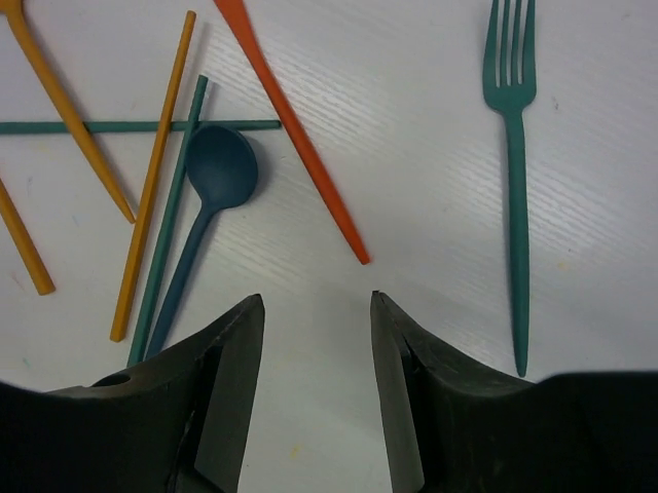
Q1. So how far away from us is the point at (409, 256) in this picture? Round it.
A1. 0.21 meters

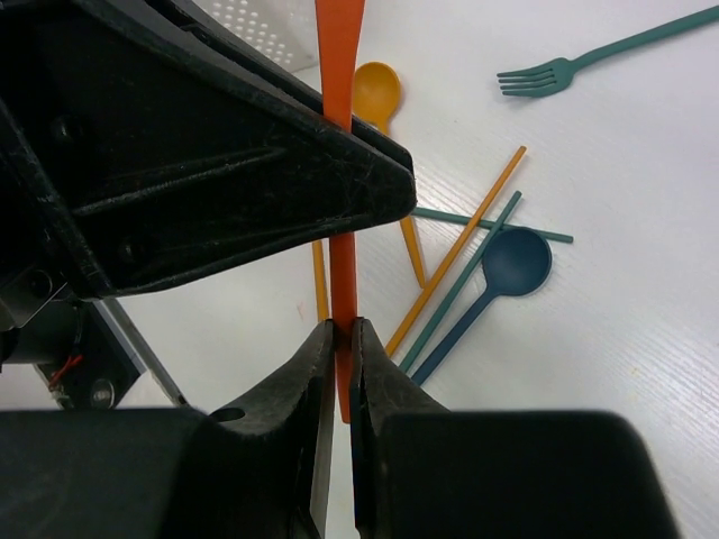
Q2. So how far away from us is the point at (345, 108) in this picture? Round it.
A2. 0.12 meters

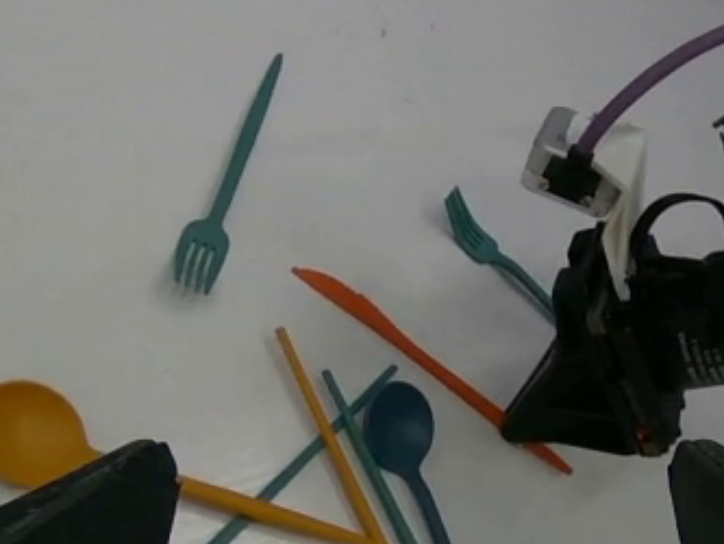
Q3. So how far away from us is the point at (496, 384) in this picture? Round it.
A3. 0.47 meters

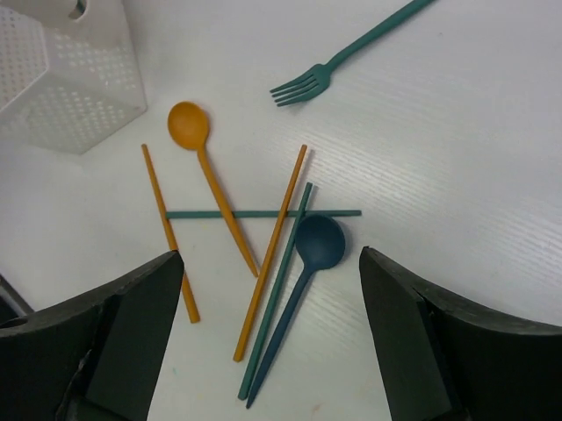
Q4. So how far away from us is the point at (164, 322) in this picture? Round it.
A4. 0.13 meters

